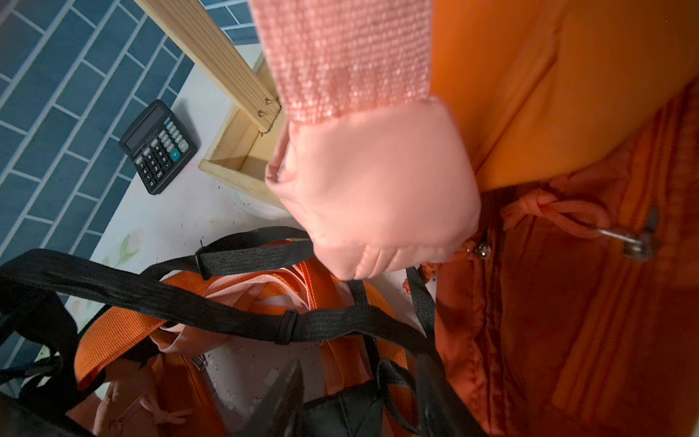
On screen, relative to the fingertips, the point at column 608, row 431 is lower.
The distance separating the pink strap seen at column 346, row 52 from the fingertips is 9.5 cm.
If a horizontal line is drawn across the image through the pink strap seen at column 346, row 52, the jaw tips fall below it.
